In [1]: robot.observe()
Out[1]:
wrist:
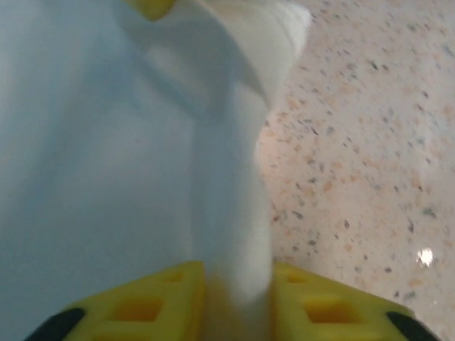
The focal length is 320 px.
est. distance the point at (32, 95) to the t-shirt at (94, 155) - 1.6 in
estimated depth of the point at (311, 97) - 4.8 in
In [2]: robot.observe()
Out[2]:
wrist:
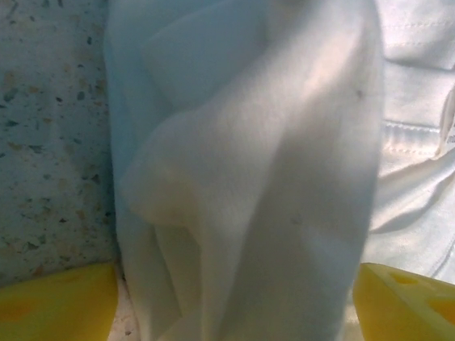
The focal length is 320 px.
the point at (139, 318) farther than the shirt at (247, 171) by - 0.8 in
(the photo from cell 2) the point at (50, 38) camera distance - 3.0 in
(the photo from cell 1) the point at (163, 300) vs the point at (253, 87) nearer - the point at (163, 300)
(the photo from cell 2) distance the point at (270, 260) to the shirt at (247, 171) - 0.9 in
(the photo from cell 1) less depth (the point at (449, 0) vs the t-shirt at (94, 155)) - the t-shirt at (94, 155)
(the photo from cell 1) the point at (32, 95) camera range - 4.9 in
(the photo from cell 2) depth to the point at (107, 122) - 3.4 in
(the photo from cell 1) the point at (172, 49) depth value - 4.8 in
